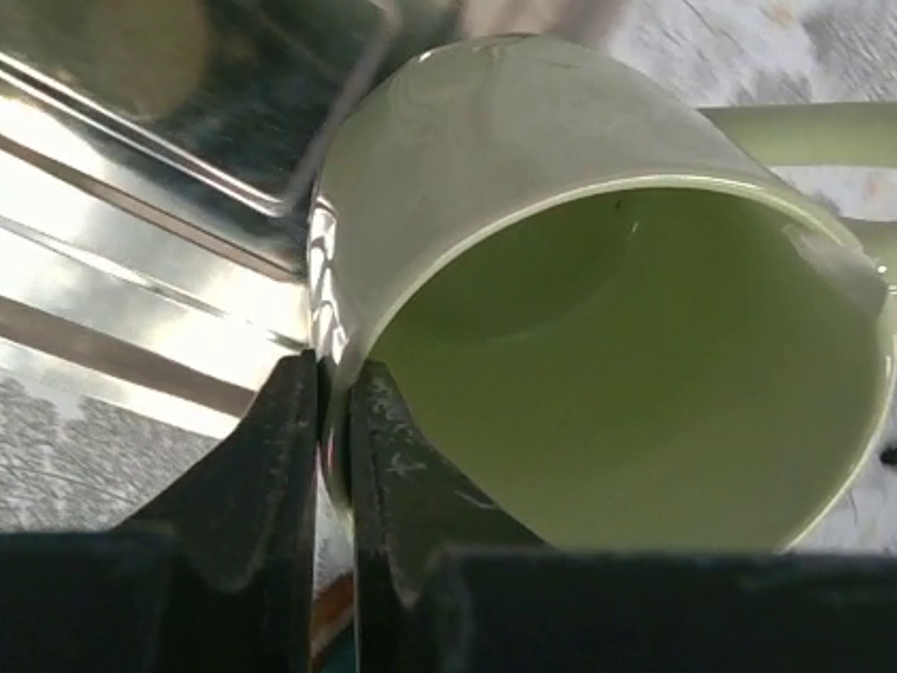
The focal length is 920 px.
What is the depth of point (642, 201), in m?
0.197
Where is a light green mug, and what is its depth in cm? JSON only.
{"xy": [610, 303], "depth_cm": 19.9}
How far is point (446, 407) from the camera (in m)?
0.192
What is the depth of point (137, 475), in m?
0.352
